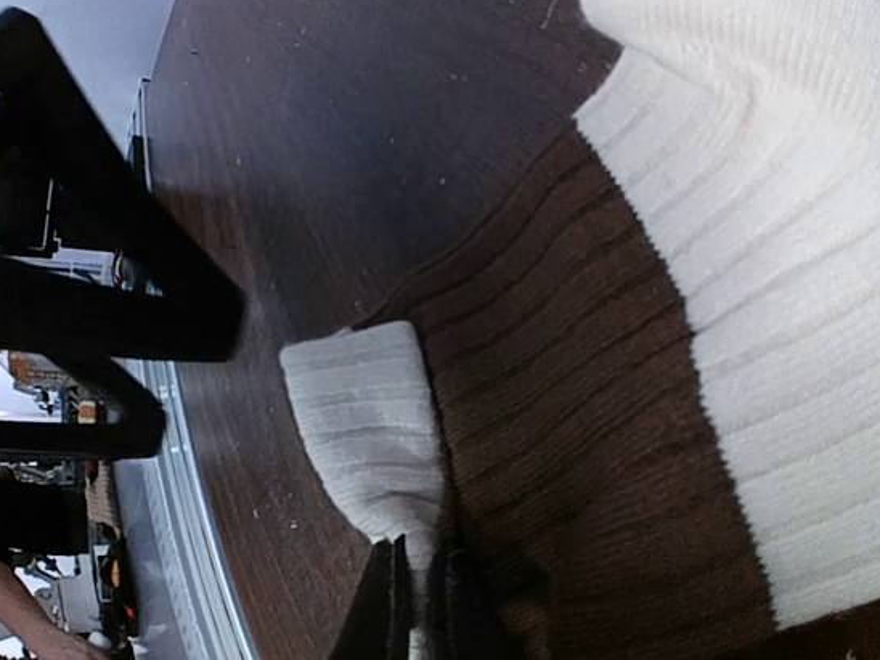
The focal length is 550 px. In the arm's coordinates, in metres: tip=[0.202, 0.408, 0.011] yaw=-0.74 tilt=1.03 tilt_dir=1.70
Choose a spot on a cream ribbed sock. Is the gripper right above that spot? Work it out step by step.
Cream ribbed sock: pixel (753, 118)
Where the gripper would land: (450, 554)
Gap right in the picture ≈ 0.063 m
Gap up in the picture ≈ 0.066 m
Picture right, in the arm's axes = (cos(yaw), sin(yaw)) = (cos(-0.74), sin(-0.74)) = (0.738, -0.674)
Picture up, in the arm's axes = (-sin(yaw), cos(yaw)) = (0.674, 0.738)
Move = gap right × picture right + gap up × picture up = 0.063 × (0.738, -0.674) + 0.066 × (0.674, 0.738) = (0.091, 0.006) m
Target = tip + move = (0.202, 0.408) + (0.091, 0.006) = (0.293, 0.414) m
Length of the move = √(0.091² + 0.006²) = 0.091 m
Lined up (within 0.02 m)? 0.091 ≥ 0.02, so no
